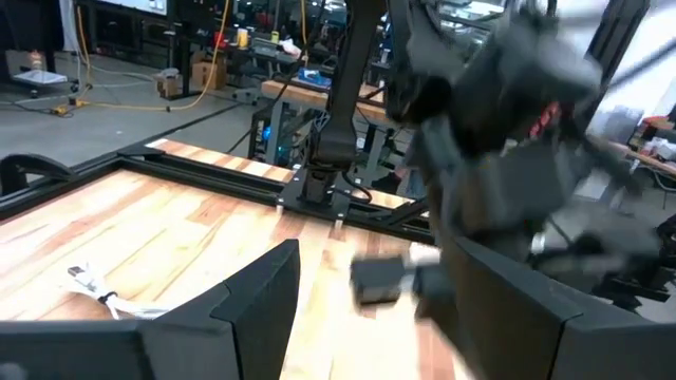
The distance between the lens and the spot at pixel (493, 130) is 0.225 metres.
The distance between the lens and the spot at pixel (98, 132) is 2.869 metres.
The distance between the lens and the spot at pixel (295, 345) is 0.360 metres.
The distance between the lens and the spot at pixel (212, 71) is 4.541 metres.
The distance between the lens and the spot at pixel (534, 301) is 0.065 metres.
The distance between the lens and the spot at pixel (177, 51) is 4.149 metres.
